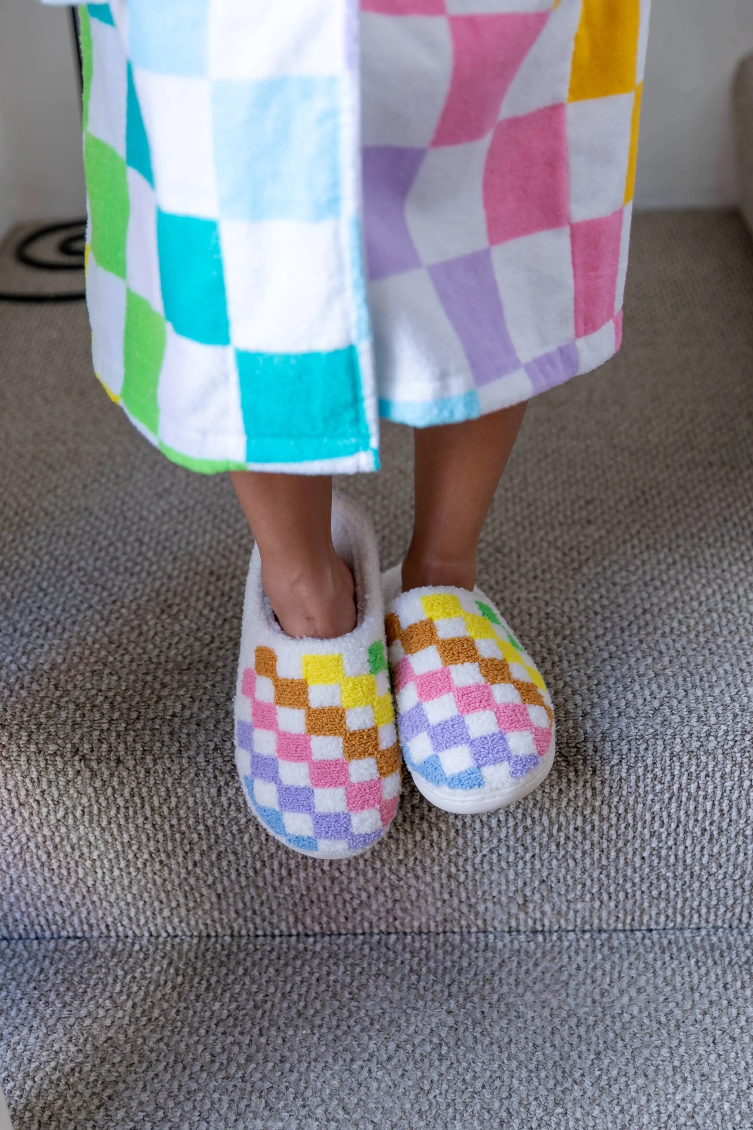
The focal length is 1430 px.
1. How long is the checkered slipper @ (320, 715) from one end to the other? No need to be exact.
25 cm
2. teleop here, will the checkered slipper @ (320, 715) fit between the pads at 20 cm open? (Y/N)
Y
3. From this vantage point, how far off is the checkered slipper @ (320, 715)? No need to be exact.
98 cm
